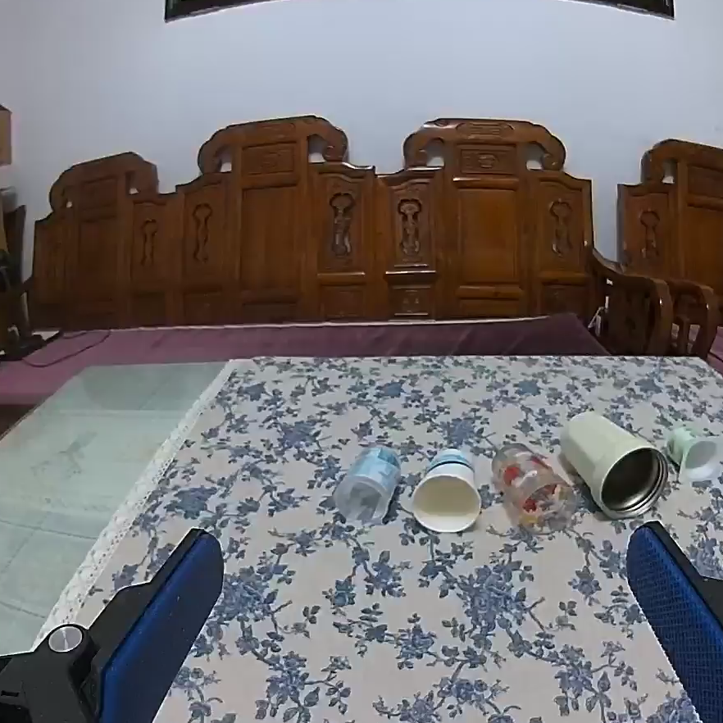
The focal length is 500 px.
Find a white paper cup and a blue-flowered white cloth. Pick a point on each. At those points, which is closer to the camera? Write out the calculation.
White paper cup: pixel (447, 502), depth ≈ 51.3 cm
Blue-flowered white cloth: pixel (393, 687), depth ≈ 34.5 cm
Depths: 34.5 < 51.3
Closer to the camera: blue-flowered white cloth
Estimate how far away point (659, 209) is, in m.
1.530
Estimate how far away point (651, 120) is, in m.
1.455
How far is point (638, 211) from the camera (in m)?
1.540
